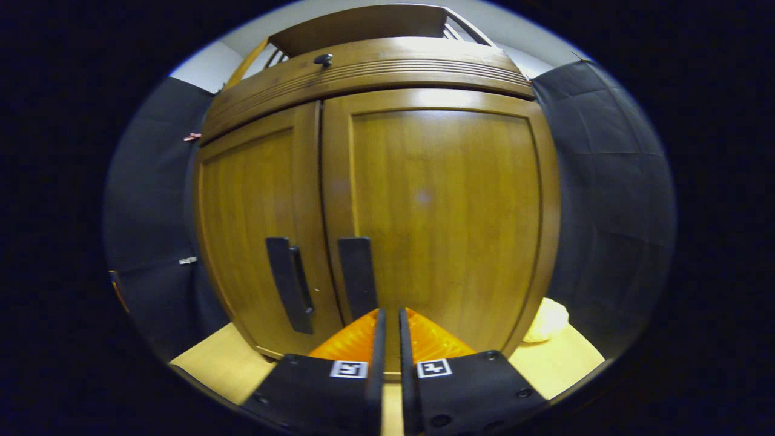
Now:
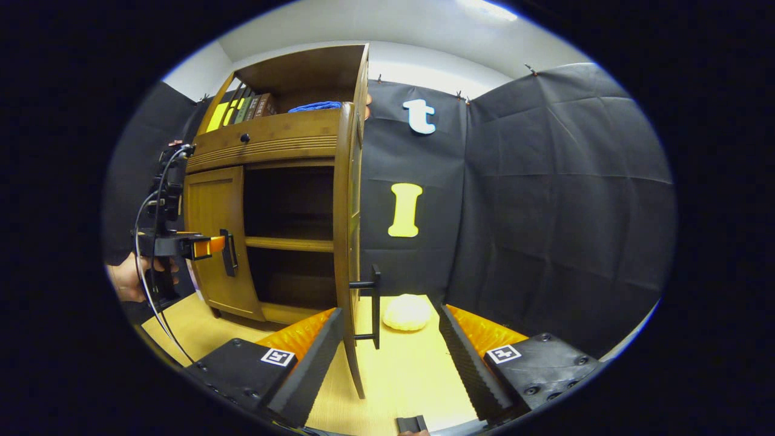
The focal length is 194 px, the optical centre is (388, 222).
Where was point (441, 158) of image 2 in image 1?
hidden
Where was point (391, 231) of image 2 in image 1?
hidden
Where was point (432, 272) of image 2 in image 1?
hidden
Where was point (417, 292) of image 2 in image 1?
hidden
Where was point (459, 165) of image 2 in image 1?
hidden
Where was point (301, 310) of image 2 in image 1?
hidden
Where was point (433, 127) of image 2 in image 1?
hidden
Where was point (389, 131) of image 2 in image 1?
hidden
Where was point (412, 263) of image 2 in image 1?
hidden
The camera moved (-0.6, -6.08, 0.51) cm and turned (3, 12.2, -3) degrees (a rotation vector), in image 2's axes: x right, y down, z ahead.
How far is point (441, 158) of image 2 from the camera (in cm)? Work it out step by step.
Same point in image 1: hidden, so can't triangulate
Estimated depth ≈ 107.4 cm
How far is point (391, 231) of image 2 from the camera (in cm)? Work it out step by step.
Same point in image 1: hidden, so can't triangulate
Estimated depth ≈ 107.4 cm
